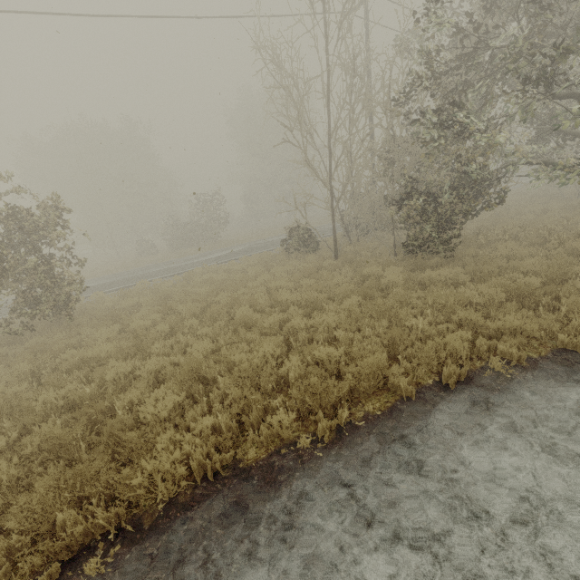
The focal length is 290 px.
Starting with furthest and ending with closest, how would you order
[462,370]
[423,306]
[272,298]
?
[272,298]
[423,306]
[462,370]

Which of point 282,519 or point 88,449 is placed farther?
point 88,449

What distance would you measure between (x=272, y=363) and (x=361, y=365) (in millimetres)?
1729

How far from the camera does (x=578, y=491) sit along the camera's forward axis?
10.5ft

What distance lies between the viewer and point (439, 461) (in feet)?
12.3

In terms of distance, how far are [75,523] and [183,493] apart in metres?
1.19

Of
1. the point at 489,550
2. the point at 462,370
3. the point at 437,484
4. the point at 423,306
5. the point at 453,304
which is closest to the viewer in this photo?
the point at 489,550

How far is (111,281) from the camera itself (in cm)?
1858

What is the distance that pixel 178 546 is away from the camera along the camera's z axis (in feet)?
10.7

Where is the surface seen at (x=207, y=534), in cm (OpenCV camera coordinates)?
(-95, 281, 334)

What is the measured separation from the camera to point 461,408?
14.7 ft

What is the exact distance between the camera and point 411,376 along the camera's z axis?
16.0ft

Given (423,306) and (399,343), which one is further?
(423,306)

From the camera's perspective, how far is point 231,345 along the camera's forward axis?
7266 millimetres

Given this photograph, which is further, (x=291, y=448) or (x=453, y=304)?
(x=453, y=304)

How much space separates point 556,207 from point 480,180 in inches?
402

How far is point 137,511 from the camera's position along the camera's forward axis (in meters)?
3.67

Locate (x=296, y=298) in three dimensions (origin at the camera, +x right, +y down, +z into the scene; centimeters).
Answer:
(21, 27, 909)

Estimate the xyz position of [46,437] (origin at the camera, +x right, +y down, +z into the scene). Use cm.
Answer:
(-368, 223, 439)

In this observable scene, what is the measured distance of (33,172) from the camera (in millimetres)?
33594

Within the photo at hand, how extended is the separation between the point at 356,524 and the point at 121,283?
18.3 meters

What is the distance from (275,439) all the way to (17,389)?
6.13 meters
